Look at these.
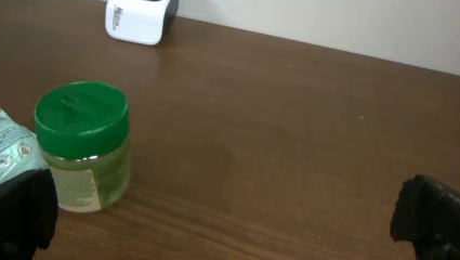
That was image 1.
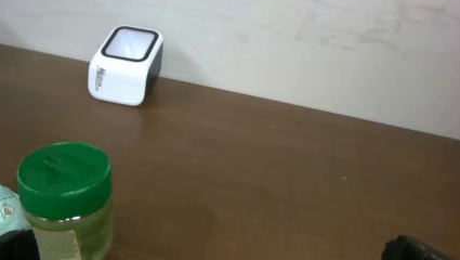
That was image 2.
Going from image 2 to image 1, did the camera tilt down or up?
Down.
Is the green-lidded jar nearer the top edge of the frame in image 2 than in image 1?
No.
